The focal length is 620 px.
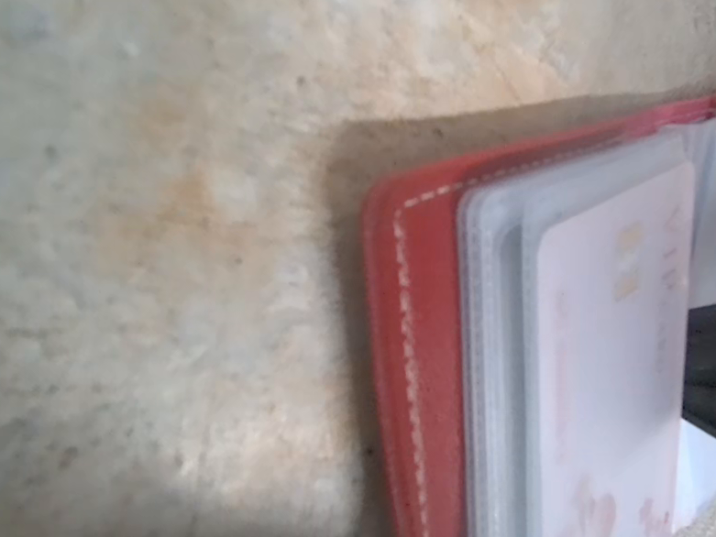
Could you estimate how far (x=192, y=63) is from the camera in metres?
0.061

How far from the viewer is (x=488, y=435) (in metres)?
0.087

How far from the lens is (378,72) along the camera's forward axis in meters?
0.074

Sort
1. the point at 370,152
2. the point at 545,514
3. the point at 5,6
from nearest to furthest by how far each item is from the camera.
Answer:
the point at 5,6
the point at 370,152
the point at 545,514

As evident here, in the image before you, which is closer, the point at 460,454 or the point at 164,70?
the point at 164,70

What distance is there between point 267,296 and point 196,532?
25 mm

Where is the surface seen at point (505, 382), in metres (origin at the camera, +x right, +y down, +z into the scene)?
(0.022, 0.016, 0.087)

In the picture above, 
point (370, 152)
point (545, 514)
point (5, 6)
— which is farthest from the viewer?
point (545, 514)

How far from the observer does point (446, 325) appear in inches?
3.25

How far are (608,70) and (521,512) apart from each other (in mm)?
72

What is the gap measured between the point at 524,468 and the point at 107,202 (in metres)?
0.069

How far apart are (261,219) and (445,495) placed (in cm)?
4.6

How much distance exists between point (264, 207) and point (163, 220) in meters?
0.011

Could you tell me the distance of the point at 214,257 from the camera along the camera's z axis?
0.065 metres

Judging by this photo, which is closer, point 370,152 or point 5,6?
point 5,6

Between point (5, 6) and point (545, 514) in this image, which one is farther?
point (545, 514)

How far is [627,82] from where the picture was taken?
110 millimetres

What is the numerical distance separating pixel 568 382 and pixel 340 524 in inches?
1.62

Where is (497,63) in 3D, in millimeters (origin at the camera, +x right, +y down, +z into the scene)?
(20, -27, 87)

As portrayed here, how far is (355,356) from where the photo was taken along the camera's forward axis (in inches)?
3.11

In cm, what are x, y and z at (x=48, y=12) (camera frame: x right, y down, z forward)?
(-2.5, -2.0, 5.3)

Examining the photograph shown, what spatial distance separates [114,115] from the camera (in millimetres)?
57

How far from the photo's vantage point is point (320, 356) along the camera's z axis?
2.98 inches
